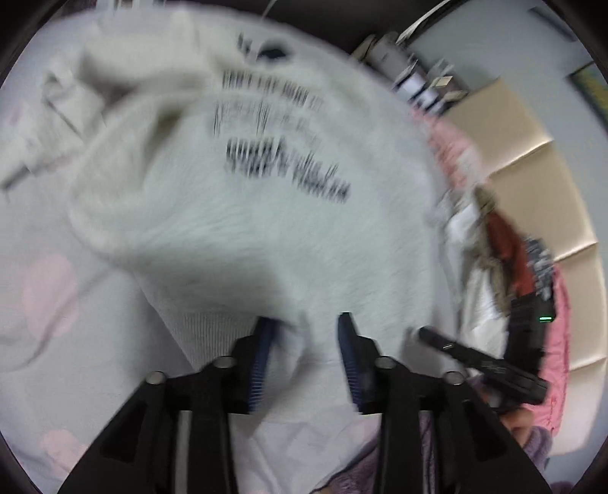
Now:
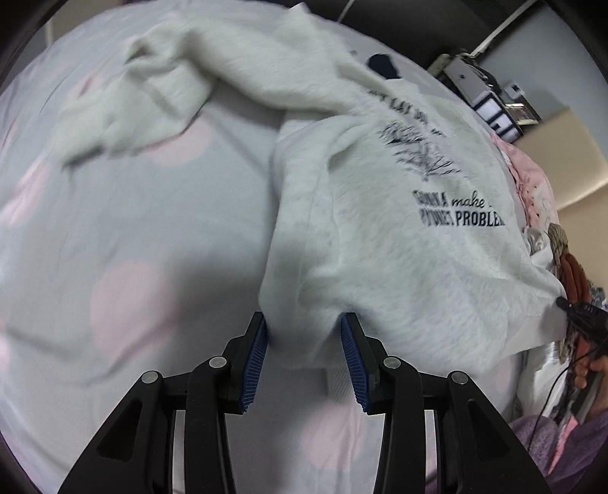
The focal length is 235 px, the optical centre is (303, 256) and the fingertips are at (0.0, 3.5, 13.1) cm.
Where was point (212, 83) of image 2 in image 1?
[107, 96]
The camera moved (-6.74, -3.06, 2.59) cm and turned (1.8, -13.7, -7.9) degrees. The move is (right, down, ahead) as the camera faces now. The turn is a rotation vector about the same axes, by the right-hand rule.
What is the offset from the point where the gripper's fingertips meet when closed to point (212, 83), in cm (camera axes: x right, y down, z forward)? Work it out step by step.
Match in image 1: (107, 96)
Lens distortion: too large to triangulate
Estimated depth ≈ 18.9 cm
Right of the camera ≈ -9.8 cm
Down from the camera ≈ -18.8 cm
From the fingertips = (right, down, depth) - fingertips = (-9.8, -18.8, 18.9) - (0.0, 3.5, 13.1) = (-9.8, -22.3, 5.8) cm
Between the fingers? no
